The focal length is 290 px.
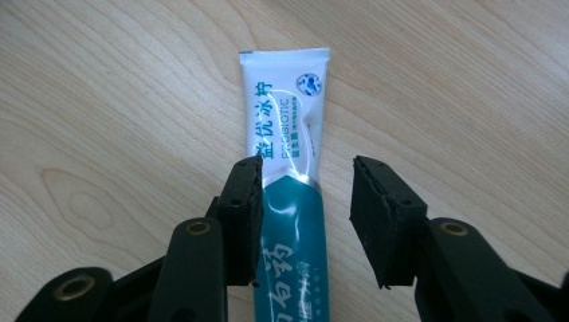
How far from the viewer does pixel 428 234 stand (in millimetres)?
67

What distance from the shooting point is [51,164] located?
0.474 feet

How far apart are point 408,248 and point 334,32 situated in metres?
0.13

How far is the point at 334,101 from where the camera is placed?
0.16m

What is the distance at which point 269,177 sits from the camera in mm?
130

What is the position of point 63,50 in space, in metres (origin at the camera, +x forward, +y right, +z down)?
(0.155, -0.118, -0.059)

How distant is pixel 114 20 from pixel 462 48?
0.642 ft

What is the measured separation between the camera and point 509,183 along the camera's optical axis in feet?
0.50

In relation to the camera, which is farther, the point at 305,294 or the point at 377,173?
the point at 305,294

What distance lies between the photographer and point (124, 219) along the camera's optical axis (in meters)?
0.14

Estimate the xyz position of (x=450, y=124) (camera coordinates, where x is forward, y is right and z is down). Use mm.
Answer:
(157, 90, -20)

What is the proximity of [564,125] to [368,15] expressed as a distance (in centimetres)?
12.4

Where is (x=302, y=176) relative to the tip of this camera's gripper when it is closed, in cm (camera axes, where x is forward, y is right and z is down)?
(1.8, 0.0, 0.0)

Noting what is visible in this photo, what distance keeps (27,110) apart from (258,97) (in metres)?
0.12

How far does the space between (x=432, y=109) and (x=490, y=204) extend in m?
0.06

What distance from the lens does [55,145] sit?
0.15 meters

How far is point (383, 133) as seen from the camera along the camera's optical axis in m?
0.15

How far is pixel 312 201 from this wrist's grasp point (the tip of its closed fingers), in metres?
0.02

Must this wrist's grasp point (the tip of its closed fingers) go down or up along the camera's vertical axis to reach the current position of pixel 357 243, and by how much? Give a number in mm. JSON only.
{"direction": "down", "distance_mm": 35}

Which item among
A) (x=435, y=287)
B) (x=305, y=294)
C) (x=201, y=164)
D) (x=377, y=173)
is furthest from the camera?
(x=201, y=164)

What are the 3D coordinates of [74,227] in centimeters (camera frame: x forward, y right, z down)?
(14.0, -10.1, 3.2)

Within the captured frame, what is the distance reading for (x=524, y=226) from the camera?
0.15 metres

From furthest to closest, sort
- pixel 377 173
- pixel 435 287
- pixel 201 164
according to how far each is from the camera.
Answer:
pixel 201 164
pixel 377 173
pixel 435 287

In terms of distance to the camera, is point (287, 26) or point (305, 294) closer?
point (305, 294)

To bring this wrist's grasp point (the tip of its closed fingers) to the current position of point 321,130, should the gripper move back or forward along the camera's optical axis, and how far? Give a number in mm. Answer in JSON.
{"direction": "forward", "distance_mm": 27}

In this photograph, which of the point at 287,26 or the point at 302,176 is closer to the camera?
the point at 302,176
